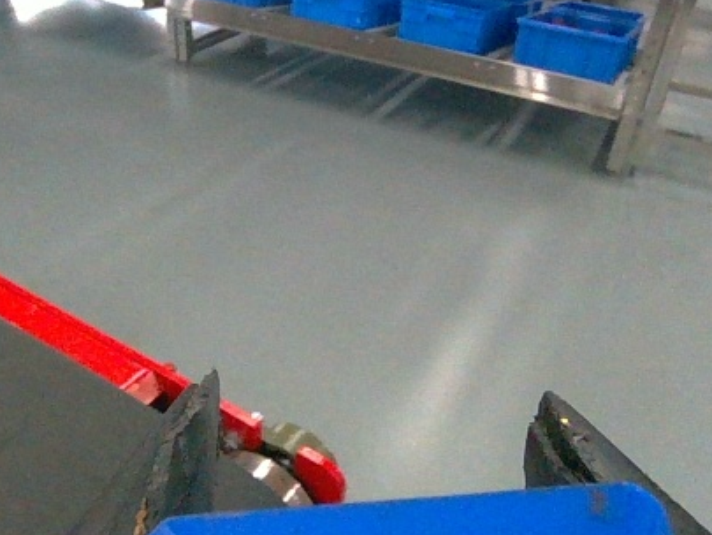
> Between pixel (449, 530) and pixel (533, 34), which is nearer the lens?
pixel (449, 530)
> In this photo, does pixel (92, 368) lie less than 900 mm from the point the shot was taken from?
yes
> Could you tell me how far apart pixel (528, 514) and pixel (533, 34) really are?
2582 mm
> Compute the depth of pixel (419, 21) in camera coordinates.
2634 mm
